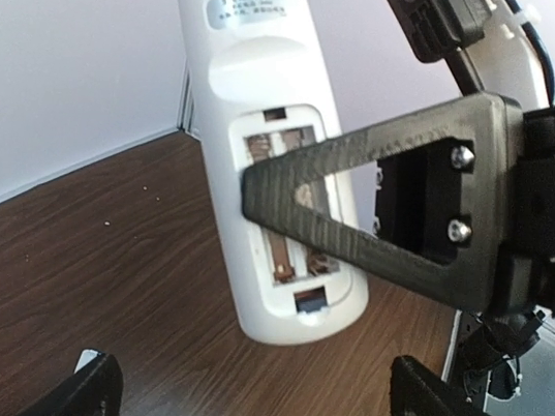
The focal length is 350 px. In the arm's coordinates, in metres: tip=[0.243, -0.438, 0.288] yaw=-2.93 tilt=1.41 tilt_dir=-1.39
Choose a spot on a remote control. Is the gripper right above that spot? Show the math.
Remote control: at (264, 146)
Going straight down, the gripper lands: below the picture
Error right in the picture ≈ -0.008 m
Error up in the picture ≈ 0.047 m
Picture right, in the arm's axes = (cos(yaw), sin(yaw)) = (cos(-2.93), sin(-2.93)) = (-0.978, -0.210)
Picture up, in the arm's axes = (-sin(yaw), cos(yaw)) = (0.210, -0.978)
Move = error right · picture right + error up · picture up = -0.008 · (-0.978, -0.210) + 0.047 · (0.210, -0.978) = (0.018, -0.044) m
Goal = tip + move = (0.243, -0.438) + (0.018, -0.044) = (0.261, -0.482) m
Distance to move = √(0.018² + (-0.044)²) = 0.048 m
Lined up (within 0.02 m)? 0.048 ≥ 0.02, so no
